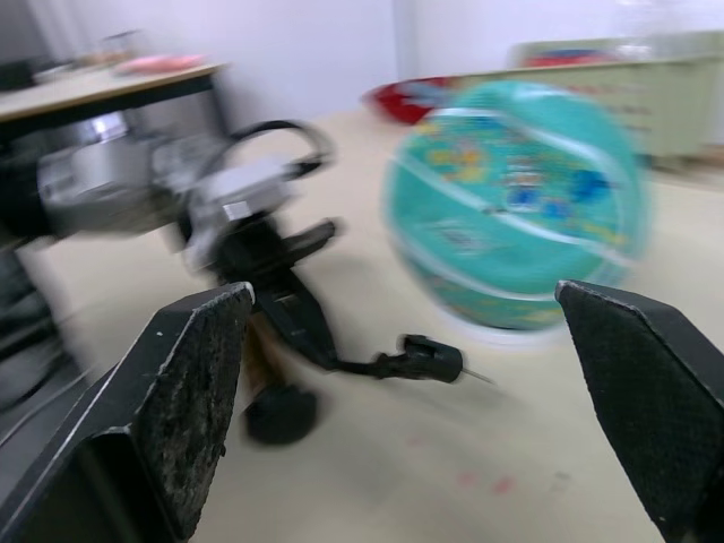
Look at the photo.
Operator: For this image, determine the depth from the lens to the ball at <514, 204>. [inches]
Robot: 11.2
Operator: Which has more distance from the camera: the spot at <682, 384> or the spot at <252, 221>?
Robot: spot at <252, 221>
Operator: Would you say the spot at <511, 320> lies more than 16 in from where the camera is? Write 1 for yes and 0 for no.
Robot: 0
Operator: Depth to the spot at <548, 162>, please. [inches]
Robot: 10.6
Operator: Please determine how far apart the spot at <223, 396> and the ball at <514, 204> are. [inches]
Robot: 9.6
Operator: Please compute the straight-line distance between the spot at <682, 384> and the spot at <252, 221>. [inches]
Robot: 9.3
